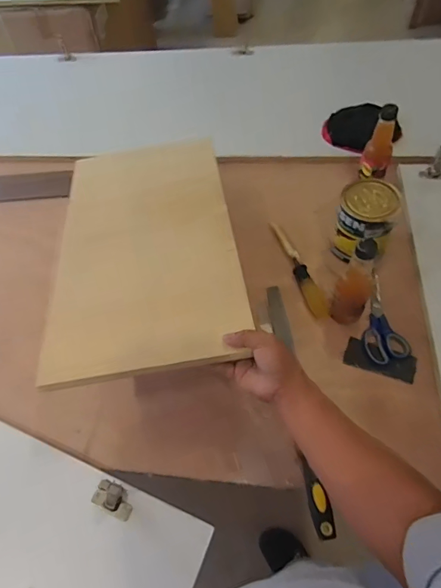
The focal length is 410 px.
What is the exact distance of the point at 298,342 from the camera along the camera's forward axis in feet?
2.406

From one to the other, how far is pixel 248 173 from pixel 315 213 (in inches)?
8.63

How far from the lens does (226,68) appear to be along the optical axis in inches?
49.32

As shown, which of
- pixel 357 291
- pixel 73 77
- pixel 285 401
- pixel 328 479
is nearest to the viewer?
pixel 328 479

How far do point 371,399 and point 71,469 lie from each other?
1.589 ft

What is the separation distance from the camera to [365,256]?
1.974 ft

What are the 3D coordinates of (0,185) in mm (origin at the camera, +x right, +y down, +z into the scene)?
(-571, -280, 1057)

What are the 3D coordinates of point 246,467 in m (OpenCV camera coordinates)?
(0.040, 0.264, 0.634)

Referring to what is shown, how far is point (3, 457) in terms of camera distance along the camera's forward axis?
2.165ft

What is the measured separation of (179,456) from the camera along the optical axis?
65.5cm

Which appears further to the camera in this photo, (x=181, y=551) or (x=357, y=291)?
(x=357, y=291)

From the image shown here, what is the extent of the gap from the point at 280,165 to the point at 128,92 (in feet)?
2.079

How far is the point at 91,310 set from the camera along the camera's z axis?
573mm

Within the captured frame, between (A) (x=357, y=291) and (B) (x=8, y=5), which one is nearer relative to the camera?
(A) (x=357, y=291)

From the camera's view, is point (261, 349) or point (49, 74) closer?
point (261, 349)

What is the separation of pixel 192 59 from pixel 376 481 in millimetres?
1263

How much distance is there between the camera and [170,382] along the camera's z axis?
70.1cm

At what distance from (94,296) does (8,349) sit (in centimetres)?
30.8

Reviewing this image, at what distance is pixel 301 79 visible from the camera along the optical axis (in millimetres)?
1166

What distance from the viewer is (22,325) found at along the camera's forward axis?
793 millimetres

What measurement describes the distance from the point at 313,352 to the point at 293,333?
1.90 inches

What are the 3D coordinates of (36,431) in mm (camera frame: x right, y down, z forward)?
(-305, 227, 678)

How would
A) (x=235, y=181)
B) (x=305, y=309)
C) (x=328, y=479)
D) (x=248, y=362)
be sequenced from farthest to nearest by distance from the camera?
(x=235, y=181) → (x=305, y=309) → (x=248, y=362) → (x=328, y=479)
